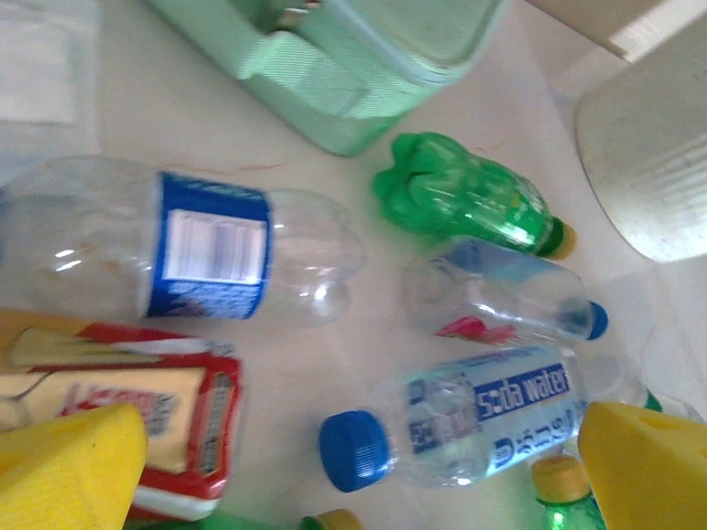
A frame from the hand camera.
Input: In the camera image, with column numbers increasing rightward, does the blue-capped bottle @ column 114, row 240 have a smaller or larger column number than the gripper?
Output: Smaller
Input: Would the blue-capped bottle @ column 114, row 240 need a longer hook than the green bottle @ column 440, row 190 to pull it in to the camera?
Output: No
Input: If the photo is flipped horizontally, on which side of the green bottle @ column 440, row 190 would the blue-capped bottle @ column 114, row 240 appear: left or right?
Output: Right
